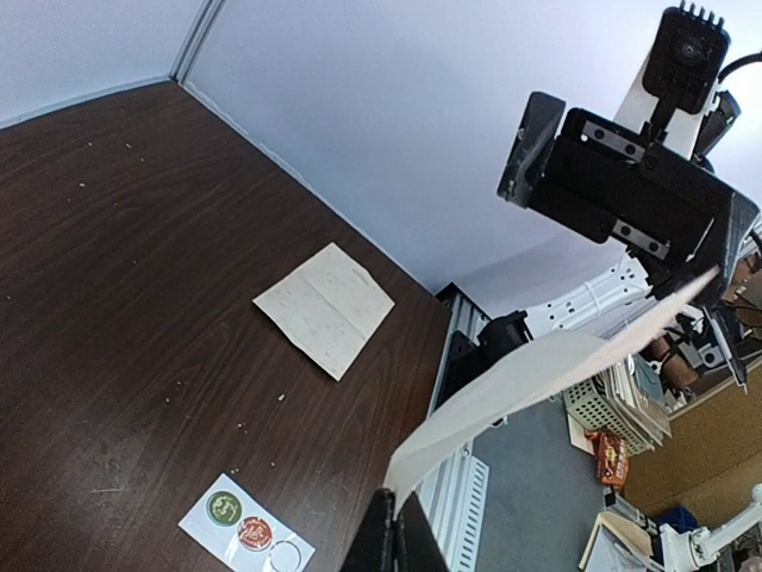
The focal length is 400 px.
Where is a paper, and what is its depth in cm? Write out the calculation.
Pixel: (329, 306)
Edge pixels: (293, 270), (364, 342)
Apparent size = √((364 - 293)² + (342 - 270)²) = 101 px
Real size ≈ 13.8 cm
Distance = focal length × real size / apparent size = 400 × 13.8 / 101 = 54.7 cm
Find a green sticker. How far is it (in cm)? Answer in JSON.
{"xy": [223, 507], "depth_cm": 30.1}
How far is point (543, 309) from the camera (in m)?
0.529
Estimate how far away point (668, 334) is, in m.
0.681
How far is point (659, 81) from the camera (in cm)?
15.1
